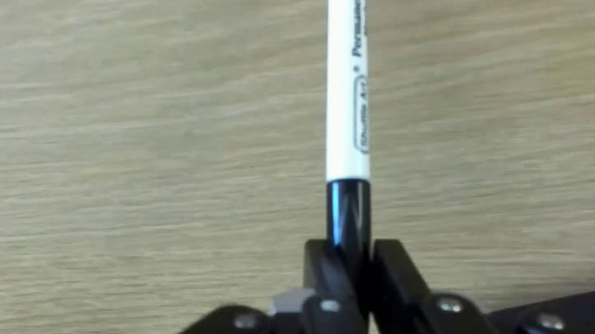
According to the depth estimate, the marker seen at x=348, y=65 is 0.17 meters from the camera.
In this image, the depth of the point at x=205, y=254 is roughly 0.23 meters.
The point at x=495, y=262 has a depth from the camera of 0.22 meters.
